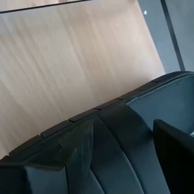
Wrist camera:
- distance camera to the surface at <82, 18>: 34.6 centimetres.
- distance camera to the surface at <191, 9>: 187.8 centimetres.
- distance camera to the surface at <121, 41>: 37.4 centimetres.
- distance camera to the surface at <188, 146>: 6.7 centimetres.
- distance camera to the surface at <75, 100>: 31.9 centimetres.
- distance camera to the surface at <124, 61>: 37.3 centimetres.
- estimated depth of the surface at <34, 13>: 31.3 centimetres.
